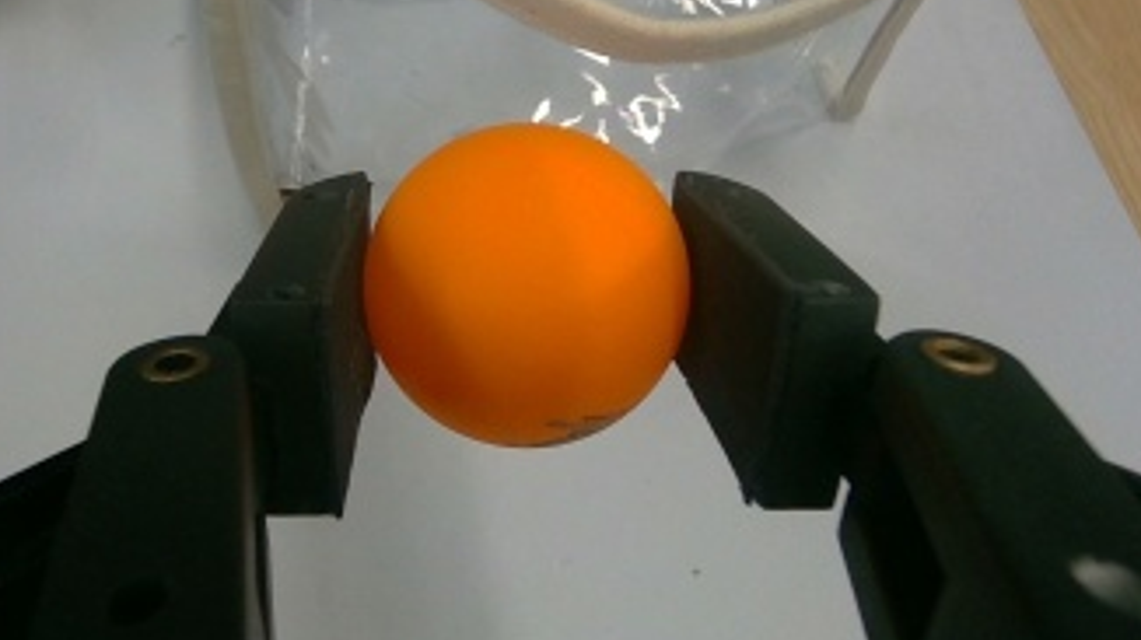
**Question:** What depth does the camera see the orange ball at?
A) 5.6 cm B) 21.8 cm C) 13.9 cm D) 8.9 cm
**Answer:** D) 8.9 cm

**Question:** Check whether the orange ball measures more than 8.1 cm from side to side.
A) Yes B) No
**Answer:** B) No

